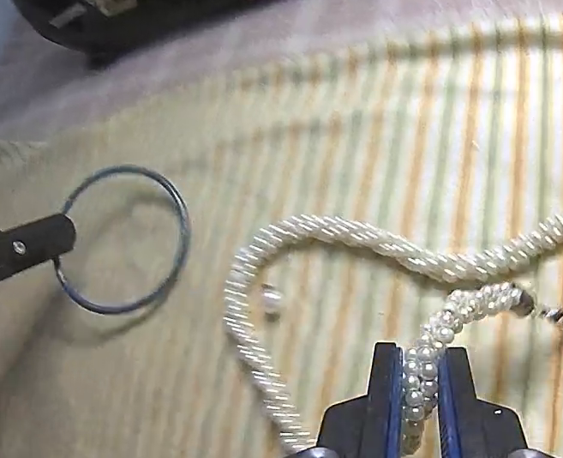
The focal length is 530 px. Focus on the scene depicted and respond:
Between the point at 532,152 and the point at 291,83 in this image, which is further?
the point at 291,83

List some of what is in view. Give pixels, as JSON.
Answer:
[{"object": "bangle", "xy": [176, 225]}, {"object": "pearl necklace", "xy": [373, 243]}]

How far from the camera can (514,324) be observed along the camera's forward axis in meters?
0.148

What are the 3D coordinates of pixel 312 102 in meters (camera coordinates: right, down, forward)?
(0.013, -0.056, 0.232)

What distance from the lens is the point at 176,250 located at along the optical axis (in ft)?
0.765

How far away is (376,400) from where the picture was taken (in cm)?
9.3

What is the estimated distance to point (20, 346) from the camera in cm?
26.2

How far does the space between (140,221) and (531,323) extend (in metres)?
0.183

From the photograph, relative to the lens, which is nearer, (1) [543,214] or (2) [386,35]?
(1) [543,214]

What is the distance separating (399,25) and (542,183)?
113 millimetres

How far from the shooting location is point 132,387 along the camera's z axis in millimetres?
214

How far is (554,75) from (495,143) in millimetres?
38

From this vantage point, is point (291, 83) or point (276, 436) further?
point (291, 83)

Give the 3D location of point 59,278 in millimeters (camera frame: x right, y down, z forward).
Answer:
(-119, 25, 261)

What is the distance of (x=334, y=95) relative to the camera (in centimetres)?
22.7

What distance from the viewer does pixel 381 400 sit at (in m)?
0.093

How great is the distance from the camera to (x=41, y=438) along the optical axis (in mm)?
228

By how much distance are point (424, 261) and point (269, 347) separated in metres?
0.064
